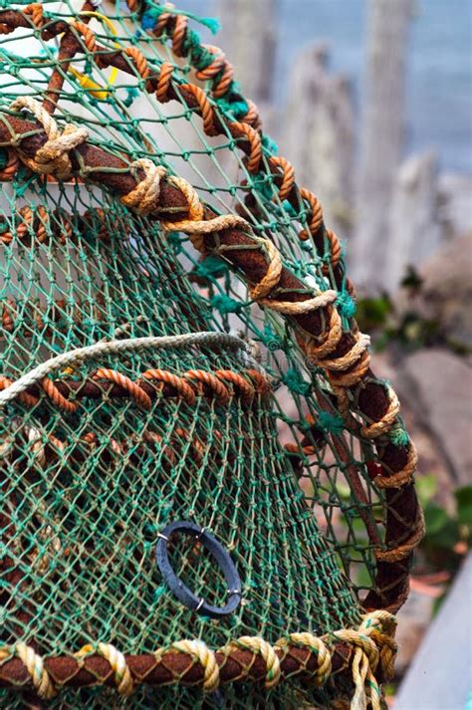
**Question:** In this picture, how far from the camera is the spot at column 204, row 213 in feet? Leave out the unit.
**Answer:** 4.7

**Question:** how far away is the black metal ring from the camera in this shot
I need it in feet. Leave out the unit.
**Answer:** 4.5

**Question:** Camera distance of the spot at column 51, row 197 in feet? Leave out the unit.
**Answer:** 4.8

